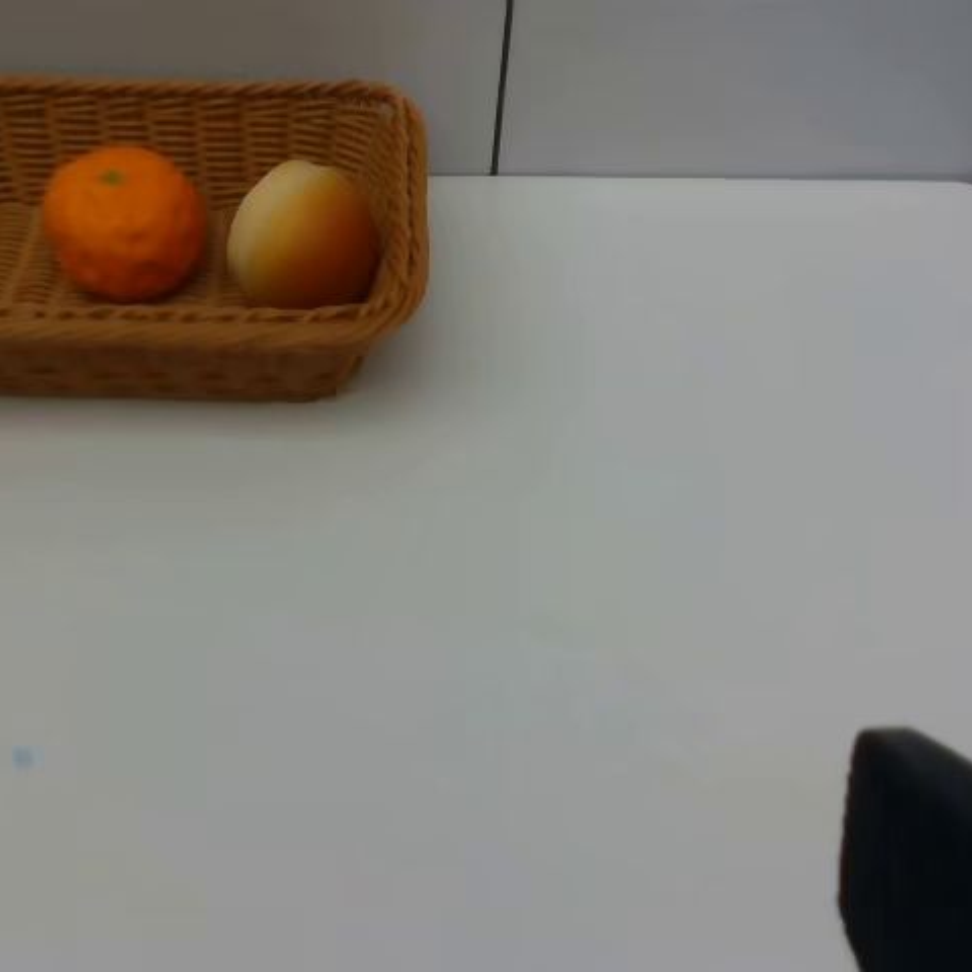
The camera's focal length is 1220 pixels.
Q: For the next grasp on the tan basket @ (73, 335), shift left or shift right?
A: left
Q: What's the forward offset of the tan basket from the fingertips along the tool axis? No need to be exact.
A: 38 centimeters
Q: How much space is there between your fingertips and the red-yellow fruit? No need to be exact.
A: 43 centimeters
